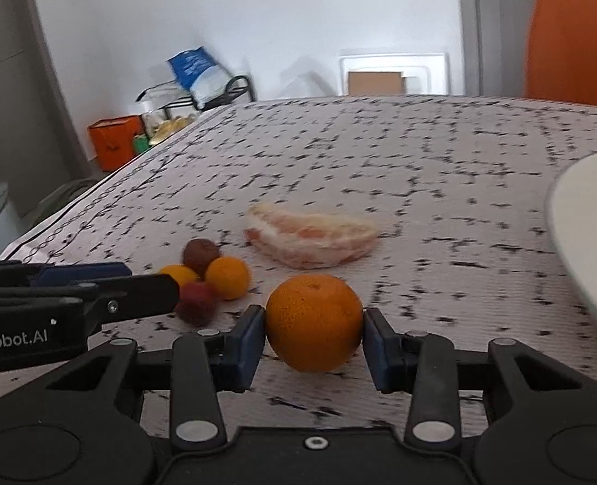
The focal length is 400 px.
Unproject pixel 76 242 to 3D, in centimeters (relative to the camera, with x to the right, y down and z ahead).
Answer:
(-18.7, 0.2, 30.5)

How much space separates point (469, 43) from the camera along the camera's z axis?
132.4cm

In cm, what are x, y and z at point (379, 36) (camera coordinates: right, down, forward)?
(32.6, -83.8, 147.0)

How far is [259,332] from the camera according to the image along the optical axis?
123mm

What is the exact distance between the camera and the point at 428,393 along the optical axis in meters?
0.070

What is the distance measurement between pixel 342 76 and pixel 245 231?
5.065 feet

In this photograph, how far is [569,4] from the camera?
0.459 metres

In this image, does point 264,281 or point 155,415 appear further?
point 264,281

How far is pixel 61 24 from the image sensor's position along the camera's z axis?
2.019 metres

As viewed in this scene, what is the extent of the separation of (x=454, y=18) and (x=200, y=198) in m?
1.446

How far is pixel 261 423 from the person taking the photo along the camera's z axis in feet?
0.512

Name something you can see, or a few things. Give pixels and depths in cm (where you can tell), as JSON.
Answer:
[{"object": "yellow fruit", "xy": [178, 276]}, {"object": "tablecloth", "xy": [413, 143], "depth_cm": 32.9}, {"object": "plate", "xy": [591, 251], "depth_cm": 16.4}, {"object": "pomelo wedge", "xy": [313, 235], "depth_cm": 22.5}, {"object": "big orange", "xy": [314, 322], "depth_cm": 12.3}, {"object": "dark brown fruit", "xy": [201, 257], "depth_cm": 23.3}]

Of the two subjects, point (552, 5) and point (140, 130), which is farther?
point (140, 130)

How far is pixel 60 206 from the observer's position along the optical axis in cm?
214.7

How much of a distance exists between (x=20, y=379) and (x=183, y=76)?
1773 millimetres

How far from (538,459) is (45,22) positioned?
306.0 centimetres

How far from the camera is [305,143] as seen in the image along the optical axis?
0.375 meters

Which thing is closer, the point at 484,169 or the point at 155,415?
the point at 155,415
